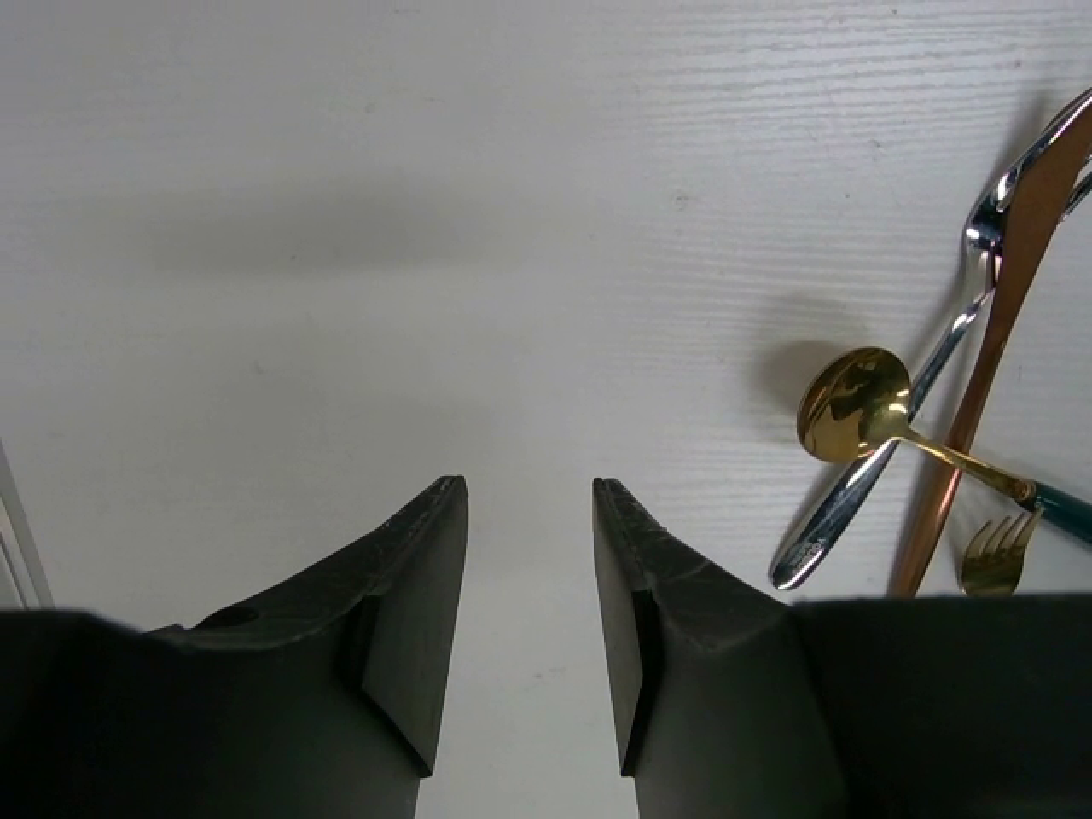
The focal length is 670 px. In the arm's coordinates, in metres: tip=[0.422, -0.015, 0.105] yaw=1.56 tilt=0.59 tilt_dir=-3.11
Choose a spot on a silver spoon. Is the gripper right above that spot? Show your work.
Silver spoon: at (813, 538)
Where the gripper would land: (540, 390)
Offset right in the picture ≈ 0.103 m
Offset up in the picture ≈ -0.058 m
Picture right, in the arm's axes = (cos(yaw), sin(yaw)) = (cos(1.56), sin(1.56)) = (0.011, 1.000)
Picture up, in the arm's axes = (-sin(yaw), cos(yaw)) = (-1.000, 0.011)
Move = offset right × picture right + offset up × picture up = 0.103 × (0.011, 1.000) + (-0.058) × (-1.000, 0.011) = (0.059, 0.102) m
New position = tip + move = (0.422, -0.015) + (0.059, 0.102) = (0.481, 0.087) m
Distance to move = √(0.059² + 0.102²) = 0.118 m
Lined up (within 0.02 m)? 0.118 ≥ 0.02, so no
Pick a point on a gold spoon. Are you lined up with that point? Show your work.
Gold spoon: at (855, 408)
Where the gripper would land: (540, 390)
Offset right in the picture ≈ 0.097 m
Offset up in the picture ≈ 0.002 m
Picture right, in the arm's axes = (cos(yaw), sin(yaw)) = (cos(1.56), sin(1.56)) = (0.011, 1.000)
Picture up, in the arm's axes = (-sin(yaw), cos(yaw)) = (-1.000, 0.011)
Move = offset right × picture right + offset up × picture up = 0.097 × (0.011, 1.000) + 0.002 × (-1.000, 0.011) = (-0.001, 0.097) m
New position = tip + move = (0.422, -0.015) + (-0.001, 0.097) = (0.421, 0.082) m
Distance to move = √((-0.001)² + 0.097²) = 0.097 m
Lined up (within 0.02 m)? 0.097 ≥ 0.02, so no
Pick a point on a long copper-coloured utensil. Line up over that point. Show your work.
Long copper-coloured utensil: at (1041, 191)
Where the gripper would land: (540, 390)
Offset right in the picture ≈ 0.154 m
Offset up in the picture ≈ 0.065 m
Picture right, in the arm's axes = (cos(yaw), sin(yaw)) = (cos(1.56), sin(1.56)) = (0.011, 1.000)
Picture up, in the arm's axes = (-sin(yaw), cos(yaw)) = (-1.000, 0.011)
Move = offset right × picture right + offset up × picture up = 0.154 × (0.011, 1.000) + 0.065 × (-1.000, 0.011) = (-0.063, 0.155) m
New position = tip + move = (0.422, -0.015) + (-0.063, 0.155) = (0.359, 0.140) m
Distance to move = √((-0.063)² + 0.155²) = 0.167 m
Lined up before the move (within 0.02 m)? 0.167 ≥ 0.02, so no
